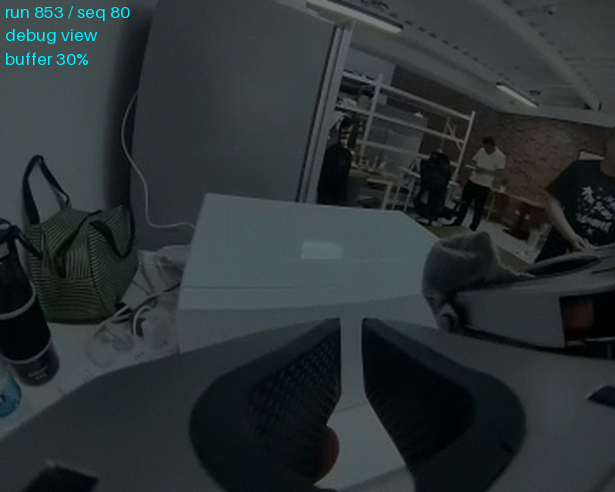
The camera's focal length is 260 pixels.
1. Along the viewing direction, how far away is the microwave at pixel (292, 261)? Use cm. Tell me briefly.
The microwave at pixel (292, 261) sits about 33.6 cm away.
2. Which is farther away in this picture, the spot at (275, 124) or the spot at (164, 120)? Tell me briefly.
The spot at (275, 124) is more distant.
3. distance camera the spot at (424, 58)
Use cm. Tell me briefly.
Roughly 257.5 cm from the viewpoint.
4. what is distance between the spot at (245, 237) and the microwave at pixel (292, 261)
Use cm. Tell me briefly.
The distance is about 8.0 cm.
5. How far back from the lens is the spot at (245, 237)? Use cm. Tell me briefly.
It's roughly 36.9 cm from the lens.
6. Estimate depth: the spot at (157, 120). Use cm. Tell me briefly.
59.1 cm from the camera.
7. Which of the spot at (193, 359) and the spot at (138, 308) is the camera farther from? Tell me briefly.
The spot at (138, 308) is further away.
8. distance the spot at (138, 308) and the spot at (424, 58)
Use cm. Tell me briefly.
Somewhere around 373.5 cm.
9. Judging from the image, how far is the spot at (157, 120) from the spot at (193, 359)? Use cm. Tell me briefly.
Around 70.9 cm.
